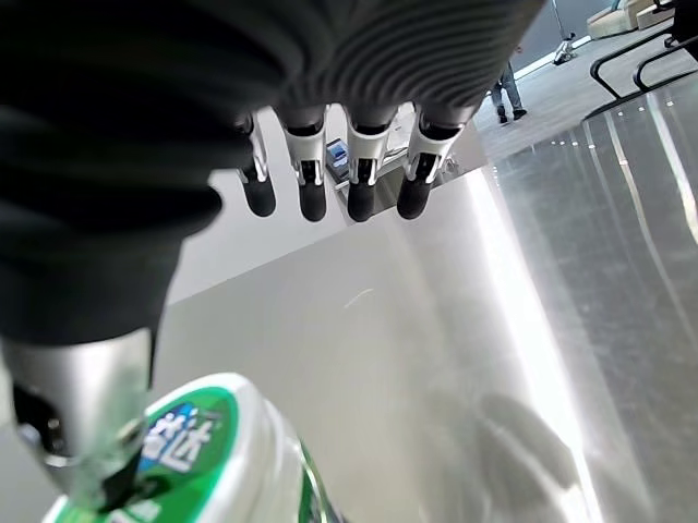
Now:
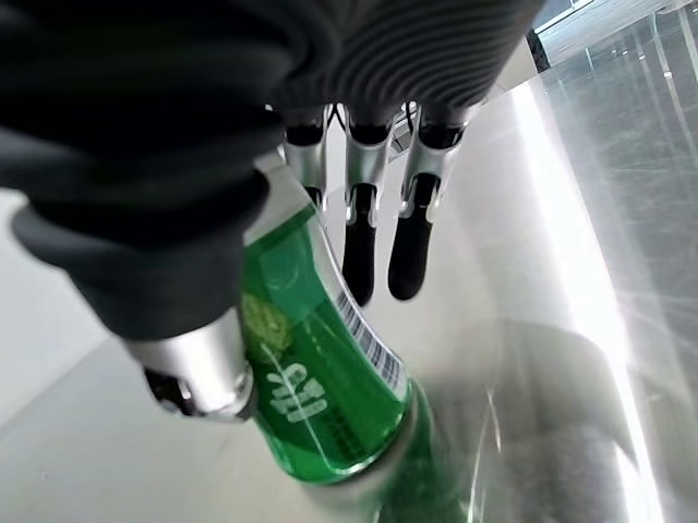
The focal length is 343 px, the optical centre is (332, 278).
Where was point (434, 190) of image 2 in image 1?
moved
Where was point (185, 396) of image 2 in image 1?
on the gripper
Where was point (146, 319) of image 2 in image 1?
on the gripper
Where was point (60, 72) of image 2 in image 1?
on the gripper
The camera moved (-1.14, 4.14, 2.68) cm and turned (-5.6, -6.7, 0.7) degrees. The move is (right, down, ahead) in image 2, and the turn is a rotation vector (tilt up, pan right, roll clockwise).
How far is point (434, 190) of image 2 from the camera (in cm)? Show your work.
In image 1: it moved, so can't triangulate
Estimated depth ~ 13.9 cm
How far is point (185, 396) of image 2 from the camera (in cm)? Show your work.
In image 1: it moves with the camera, so can't triangulate
Estimated depth ~ 7.8 cm
